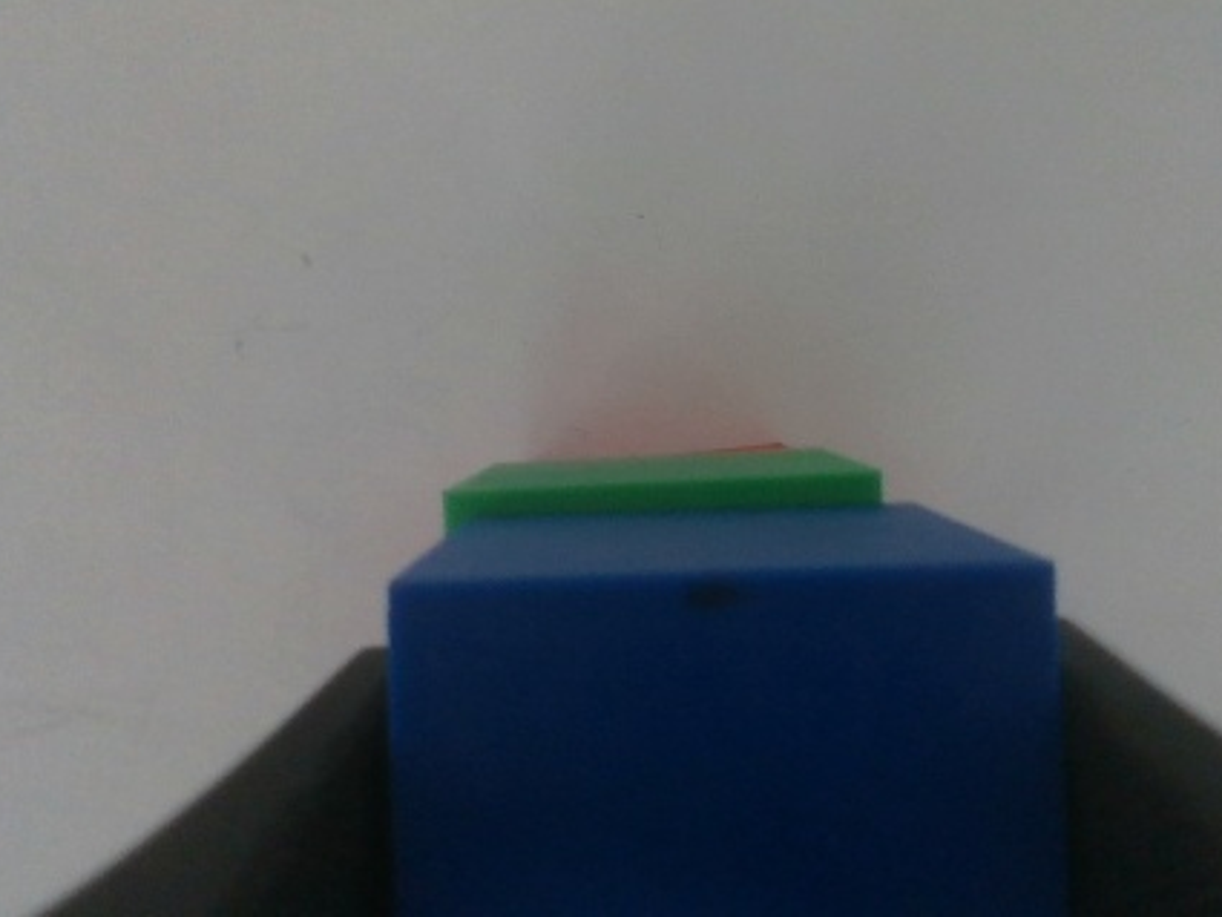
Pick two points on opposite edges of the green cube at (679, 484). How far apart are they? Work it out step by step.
Real span ~ 7.2 cm
Endpoints: (442, 497), (882, 473)
Span in the image = sqrt((882 - 442)**2 + (497 - 473)**2) = 441 px
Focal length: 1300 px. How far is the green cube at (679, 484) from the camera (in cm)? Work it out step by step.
Depth = focal length * real span / span in the image = 1300 * 7.2 / 441 = 21.2 cm
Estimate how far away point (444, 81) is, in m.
0.247
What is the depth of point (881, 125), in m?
0.258
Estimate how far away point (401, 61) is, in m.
0.246
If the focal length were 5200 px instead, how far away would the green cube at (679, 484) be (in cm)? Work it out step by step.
Depth = focal length * real span / span in the image = 5200 * 7.2 / 441 = 84.9 cm
